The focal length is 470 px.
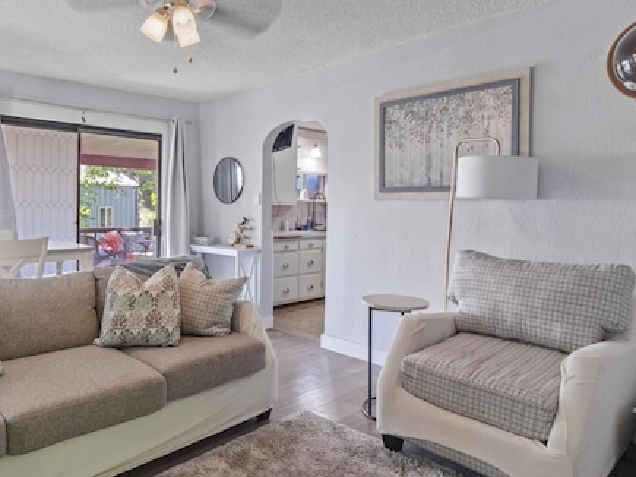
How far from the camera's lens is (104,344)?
7.97 feet

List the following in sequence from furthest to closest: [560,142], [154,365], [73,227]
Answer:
[73,227] > [560,142] > [154,365]

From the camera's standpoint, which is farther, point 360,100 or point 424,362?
point 360,100

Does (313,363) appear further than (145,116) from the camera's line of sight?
No

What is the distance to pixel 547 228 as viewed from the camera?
293cm

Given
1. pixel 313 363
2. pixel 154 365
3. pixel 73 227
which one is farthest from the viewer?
pixel 73 227

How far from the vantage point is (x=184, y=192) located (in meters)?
5.13

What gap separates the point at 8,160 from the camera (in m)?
3.97

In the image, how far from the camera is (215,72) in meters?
4.06

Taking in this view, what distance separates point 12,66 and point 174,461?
11.6 ft

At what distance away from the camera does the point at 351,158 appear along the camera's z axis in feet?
12.8

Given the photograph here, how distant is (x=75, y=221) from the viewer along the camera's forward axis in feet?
14.9

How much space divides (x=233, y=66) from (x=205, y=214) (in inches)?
79.8

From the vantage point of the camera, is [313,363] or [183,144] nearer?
[313,363]

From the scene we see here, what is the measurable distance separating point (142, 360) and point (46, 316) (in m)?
0.58

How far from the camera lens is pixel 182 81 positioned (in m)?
4.35

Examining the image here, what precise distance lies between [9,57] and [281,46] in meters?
2.22

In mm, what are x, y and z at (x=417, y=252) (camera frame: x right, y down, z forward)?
(701, 95, 3522)

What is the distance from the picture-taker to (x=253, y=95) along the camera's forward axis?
15.5 ft

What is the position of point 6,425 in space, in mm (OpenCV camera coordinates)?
(-1155, 692, 1663)

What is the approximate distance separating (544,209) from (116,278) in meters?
2.50

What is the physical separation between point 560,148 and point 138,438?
8.93 ft

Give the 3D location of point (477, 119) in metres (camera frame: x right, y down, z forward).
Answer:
(1.02, -0.78, 3.17)
